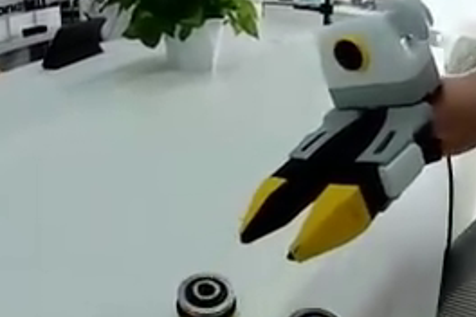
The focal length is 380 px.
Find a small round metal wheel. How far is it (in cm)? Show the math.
Pixel: (208, 301)
Edge pixels: (177, 301), (235, 301)
Apparent span = 235 - 177 = 58 px
Physical span ≈ 4.1 cm
Depth = focal length * physical span / apparent span = 380 * 4.1 / 58 = 26.9 cm
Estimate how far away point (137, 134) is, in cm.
55.4
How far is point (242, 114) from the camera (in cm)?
62.8
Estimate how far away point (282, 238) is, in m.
0.354
